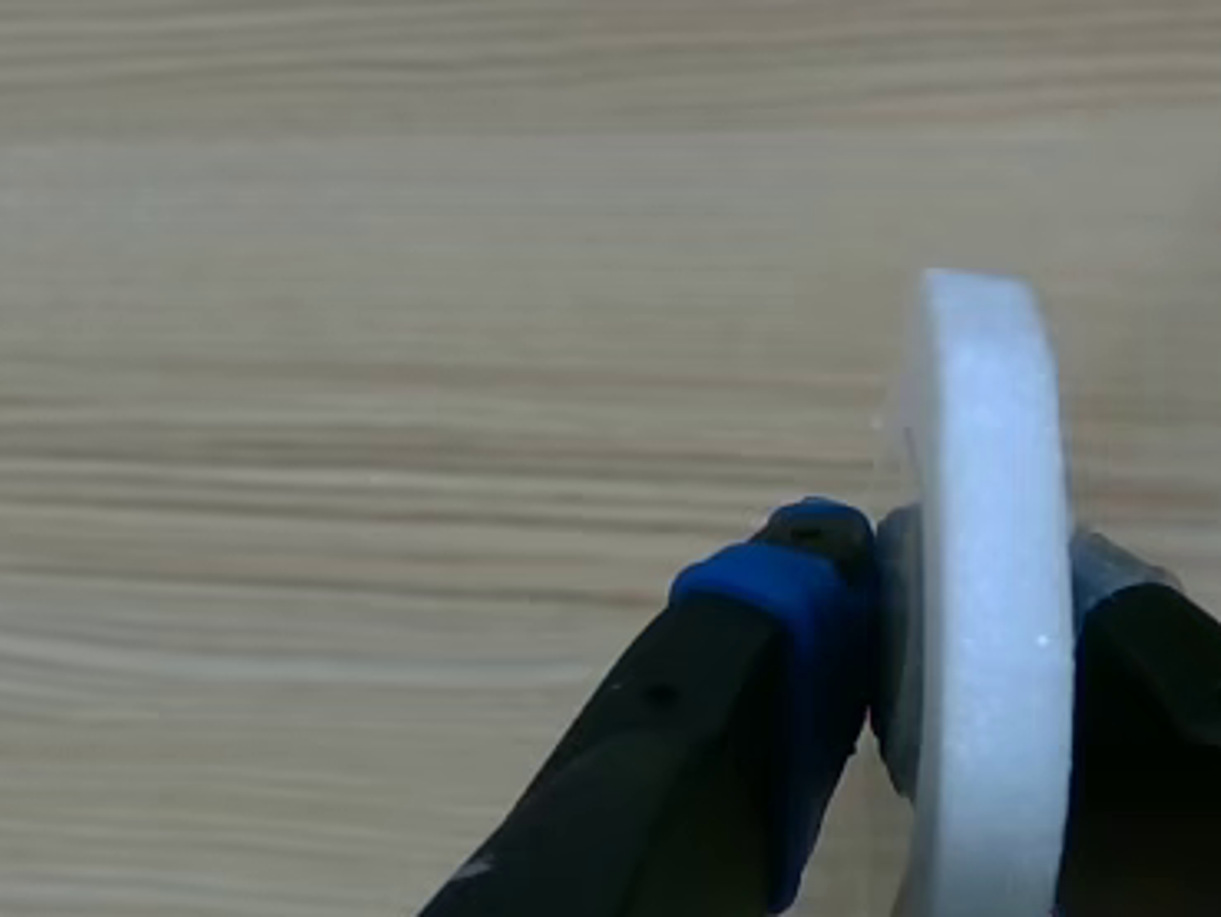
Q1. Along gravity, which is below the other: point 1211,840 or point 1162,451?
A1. point 1162,451

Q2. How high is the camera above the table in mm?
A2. ~183mm

